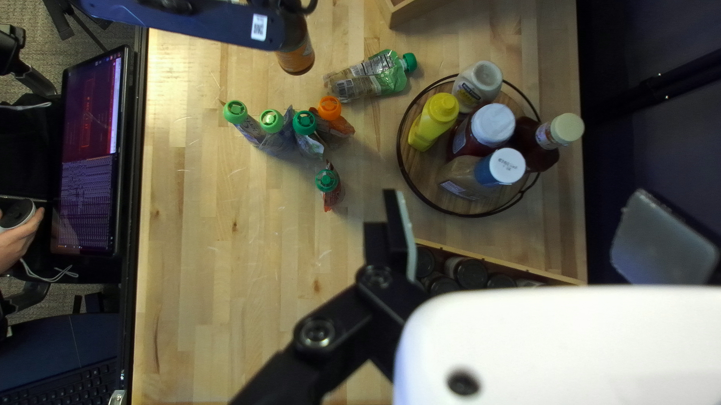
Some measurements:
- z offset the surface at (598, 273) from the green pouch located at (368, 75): 7.6 inches.
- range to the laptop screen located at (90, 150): 27.9 inches.
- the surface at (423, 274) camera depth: 25.0 inches.
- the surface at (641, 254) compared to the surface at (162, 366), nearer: The surface at (641, 254).
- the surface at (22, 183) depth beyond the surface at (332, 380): 29.9 inches.
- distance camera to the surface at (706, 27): 24.8 inches.
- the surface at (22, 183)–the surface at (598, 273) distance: 50.5 inches.
